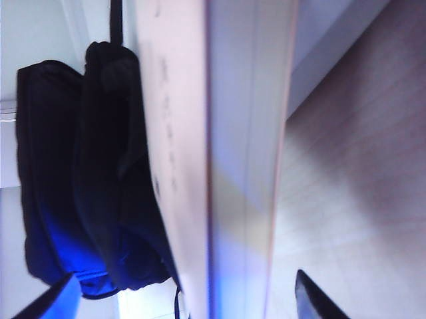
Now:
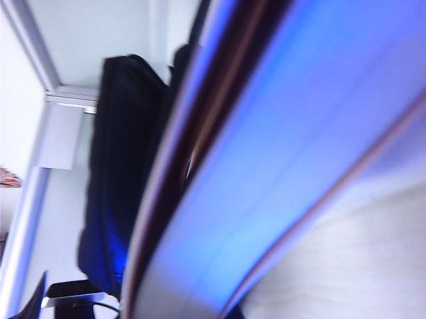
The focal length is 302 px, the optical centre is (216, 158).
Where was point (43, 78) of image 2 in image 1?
out of view
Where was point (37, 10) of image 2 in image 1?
out of view
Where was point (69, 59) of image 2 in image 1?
out of view
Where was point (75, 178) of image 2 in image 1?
hidden
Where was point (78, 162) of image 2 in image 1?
hidden
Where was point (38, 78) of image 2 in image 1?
out of view
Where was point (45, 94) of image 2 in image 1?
out of view
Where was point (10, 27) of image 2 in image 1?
out of view
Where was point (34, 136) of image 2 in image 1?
out of view
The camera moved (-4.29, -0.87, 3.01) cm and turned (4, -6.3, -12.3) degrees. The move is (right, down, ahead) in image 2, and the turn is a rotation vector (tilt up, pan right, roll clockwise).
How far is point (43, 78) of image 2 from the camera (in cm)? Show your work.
Same point in image 1: out of view, so can't triangulate
Depth by eye ≈ 72.2 cm
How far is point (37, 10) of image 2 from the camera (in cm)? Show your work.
Same point in image 1: out of view, so can't triangulate
Depth by eye ≈ 57.3 cm
